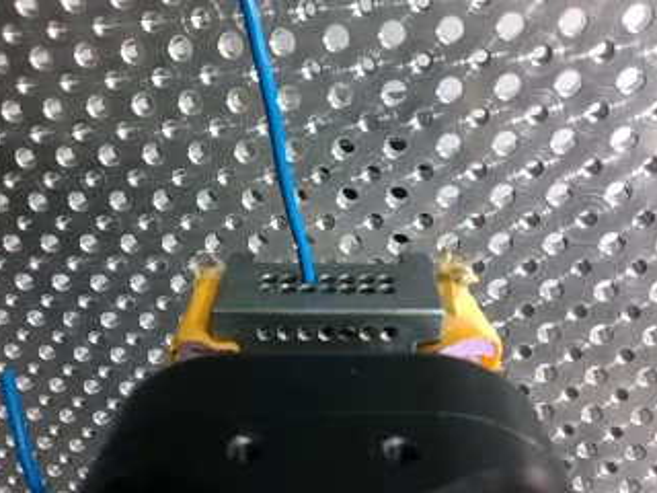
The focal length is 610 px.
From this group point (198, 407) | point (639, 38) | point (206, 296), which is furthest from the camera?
point (639, 38)

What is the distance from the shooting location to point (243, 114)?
9.50 inches

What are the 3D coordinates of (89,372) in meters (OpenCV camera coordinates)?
(-0.122, 0.064, 0.313)

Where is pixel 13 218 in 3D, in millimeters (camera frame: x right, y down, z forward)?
(-144, -13, 282)

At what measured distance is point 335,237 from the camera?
256 millimetres

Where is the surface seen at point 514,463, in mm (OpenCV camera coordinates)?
(21, 24, 70)

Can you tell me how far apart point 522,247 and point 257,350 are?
0.500 ft

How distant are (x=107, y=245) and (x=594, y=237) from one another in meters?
0.206

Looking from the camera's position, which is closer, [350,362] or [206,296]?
[350,362]

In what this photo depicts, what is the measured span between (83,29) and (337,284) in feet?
0.577

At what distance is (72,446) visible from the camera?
33.9cm

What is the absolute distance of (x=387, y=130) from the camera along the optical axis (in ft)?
0.765

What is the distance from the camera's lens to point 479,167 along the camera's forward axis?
0.235 meters

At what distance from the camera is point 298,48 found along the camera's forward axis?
22.7 centimetres

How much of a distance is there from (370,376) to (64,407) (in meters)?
0.293

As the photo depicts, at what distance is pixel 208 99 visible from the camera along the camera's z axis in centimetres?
24.1

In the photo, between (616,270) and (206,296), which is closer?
(206,296)

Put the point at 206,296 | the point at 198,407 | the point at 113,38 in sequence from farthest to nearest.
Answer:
1. the point at 113,38
2. the point at 206,296
3. the point at 198,407

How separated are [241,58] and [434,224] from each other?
9.8 centimetres

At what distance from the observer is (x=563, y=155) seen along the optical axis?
225 mm

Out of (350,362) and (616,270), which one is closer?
(350,362)

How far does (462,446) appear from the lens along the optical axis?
7.1 cm

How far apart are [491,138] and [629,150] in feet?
0.156
